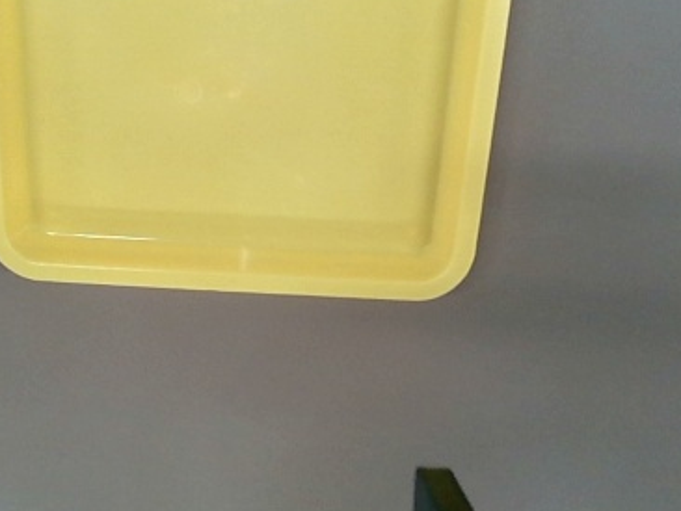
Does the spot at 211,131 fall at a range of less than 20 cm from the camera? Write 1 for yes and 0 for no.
0
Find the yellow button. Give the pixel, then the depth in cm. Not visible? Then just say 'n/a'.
n/a
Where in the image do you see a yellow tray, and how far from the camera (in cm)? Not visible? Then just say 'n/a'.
237,80, 47.2 cm
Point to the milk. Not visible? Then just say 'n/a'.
n/a
